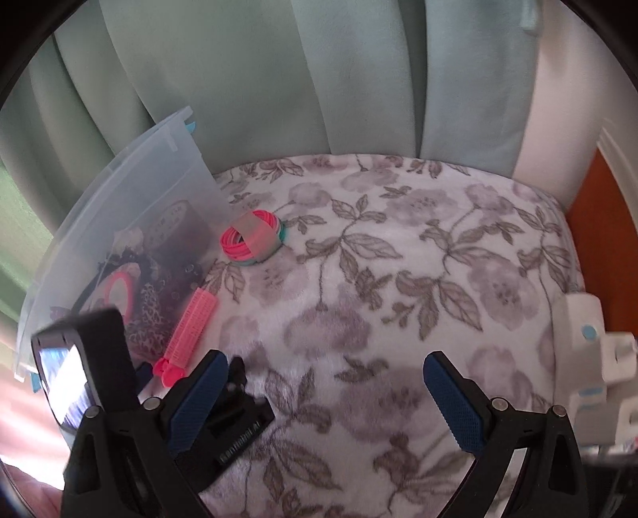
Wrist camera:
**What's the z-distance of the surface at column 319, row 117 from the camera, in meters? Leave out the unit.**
0.253

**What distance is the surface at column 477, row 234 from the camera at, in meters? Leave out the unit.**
0.201

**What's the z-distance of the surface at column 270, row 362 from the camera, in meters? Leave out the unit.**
0.191

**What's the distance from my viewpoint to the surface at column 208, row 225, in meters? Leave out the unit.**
0.254

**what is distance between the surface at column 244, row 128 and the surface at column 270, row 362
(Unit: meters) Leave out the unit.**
0.305

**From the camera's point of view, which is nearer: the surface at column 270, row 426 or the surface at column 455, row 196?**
surface at column 270, row 426

